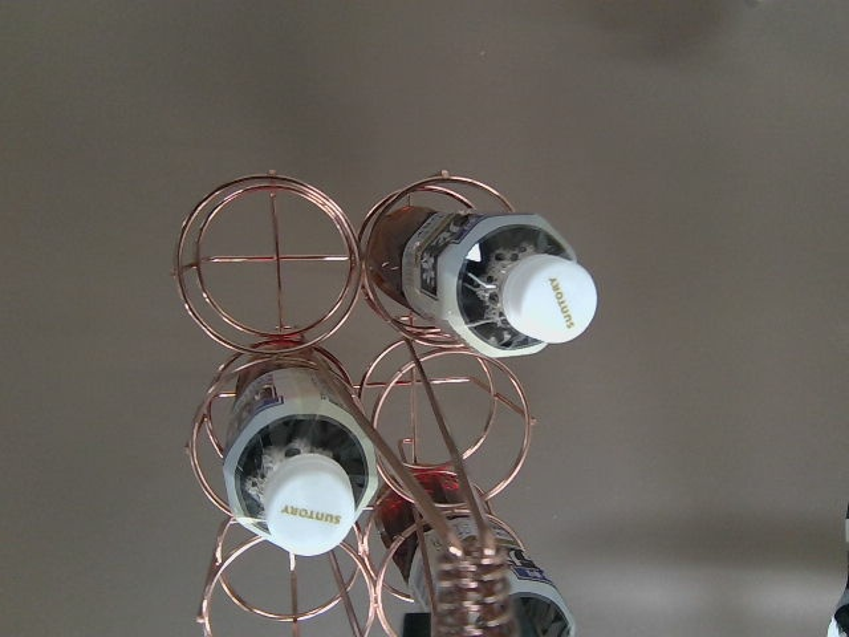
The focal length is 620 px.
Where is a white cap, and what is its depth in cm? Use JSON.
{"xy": [552, 295], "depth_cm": 24.1}
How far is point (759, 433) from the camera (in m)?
0.63
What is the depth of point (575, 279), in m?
0.24
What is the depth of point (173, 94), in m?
0.49
